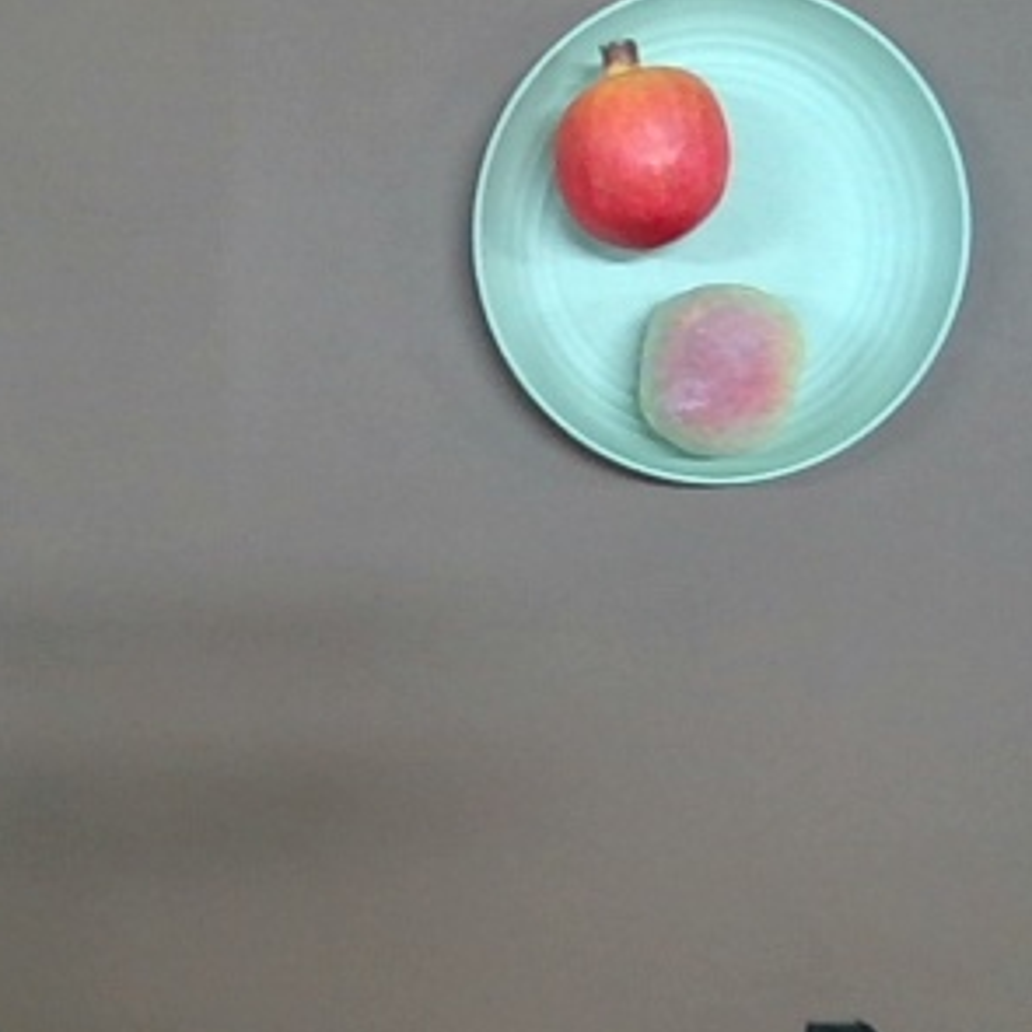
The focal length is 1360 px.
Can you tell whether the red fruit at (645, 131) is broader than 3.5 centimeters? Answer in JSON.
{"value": true}

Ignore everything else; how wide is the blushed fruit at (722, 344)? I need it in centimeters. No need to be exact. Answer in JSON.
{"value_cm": 7}

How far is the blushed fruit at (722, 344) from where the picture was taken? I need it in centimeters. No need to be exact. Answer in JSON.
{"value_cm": 57}

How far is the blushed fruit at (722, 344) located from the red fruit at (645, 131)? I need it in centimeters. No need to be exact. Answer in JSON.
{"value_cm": 9}

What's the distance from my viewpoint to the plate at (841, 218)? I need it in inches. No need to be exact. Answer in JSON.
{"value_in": 25}

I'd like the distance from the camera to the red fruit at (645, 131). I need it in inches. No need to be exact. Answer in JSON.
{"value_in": 22}

